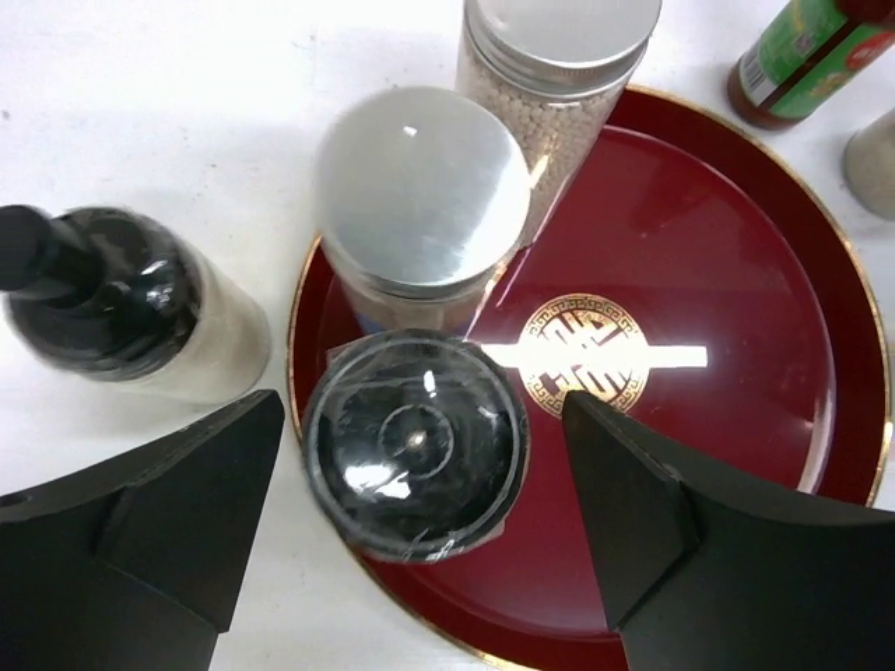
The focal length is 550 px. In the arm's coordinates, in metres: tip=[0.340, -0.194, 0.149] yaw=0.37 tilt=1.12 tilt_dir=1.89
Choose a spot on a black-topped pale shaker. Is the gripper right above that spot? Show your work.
Black-topped pale shaker: at (416, 420)
Where the gripper would land: (419, 404)
Error right in the picture ≈ -0.002 m
Error up in the picture ≈ -0.005 m
Picture right, in the arm's axes = (cos(yaw), sin(yaw)) = (cos(0.37), sin(0.37)) = (0.932, 0.362)
Picture up, in the arm's axes = (-sin(yaw), cos(yaw)) = (-0.362, 0.932)
Move = error right × picture right + error up × picture up = -0.002 × (0.932, 0.362) + (-0.005) × (-0.362, 0.932) = (0.000, -0.005) m
Goal = tip + move = (0.340, -0.194) + (0.000, -0.005) = (0.340, -0.199) m
Distance to move = √(0.000² + (-0.005)²) = 0.005 m
Lined up (within 0.02 m)? 0.005 < 0.02, so yes
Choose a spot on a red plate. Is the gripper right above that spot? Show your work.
Red plate: at (727, 420)
Where the gripper would land: (419, 404)
Error right in the picture ≈ 0.169 m
Error up in the picture ≈ 0.007 m (measured in the arm's xy plane; from this camera angle, the point appears below the landing spot)
Picture right, in the arm's axes = (cos(yaw), sin(yaw)) = (cos(0.37), sin(0.37)) = (0.932, 0.362)
Picture up, in the arm's axes = (-sin(yaw), cos(yaw)) = (-0.362, 0.932)
Move = error right × picture right + error up × picture up = 0.169 × (0.932, 0.362) + 0.007 × (-0.362, 0.932) = (0.155, 0.068) m
Goal = tip + move = (0.340, -0.194) + (0.155, 0.068) = (0.495, -0.126) m
Distance to move = √(0.155² + 0.068²) = 0.169 m
Lined up (within 0.02 m)? 0.169 ≥ 0.02, so no
